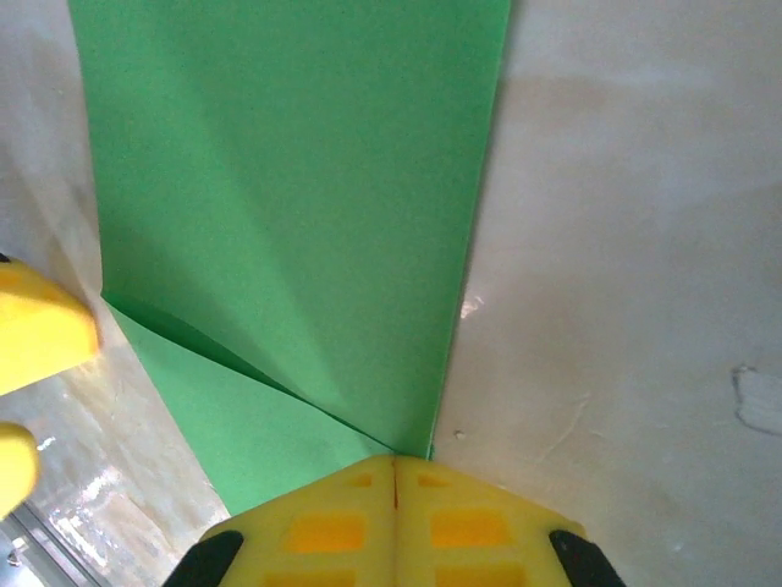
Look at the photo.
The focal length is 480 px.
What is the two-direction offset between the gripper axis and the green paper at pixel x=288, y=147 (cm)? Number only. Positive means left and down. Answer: +1.8, -6.0
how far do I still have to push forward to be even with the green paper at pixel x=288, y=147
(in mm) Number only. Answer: 16
